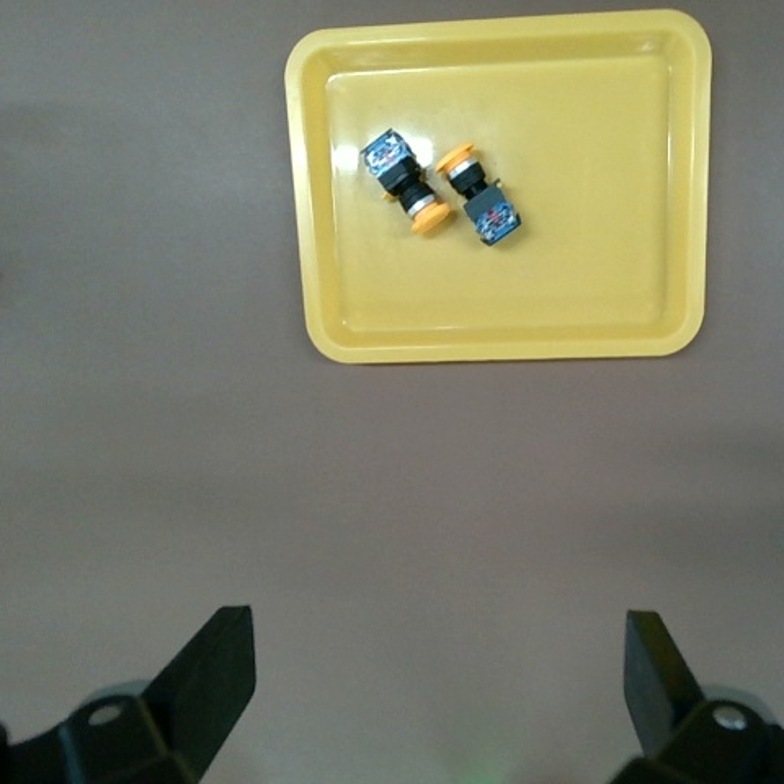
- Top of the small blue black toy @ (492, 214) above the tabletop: 1.3 inches
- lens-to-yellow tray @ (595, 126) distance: 20.4 inches
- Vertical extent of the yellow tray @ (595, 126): 1.1 inches
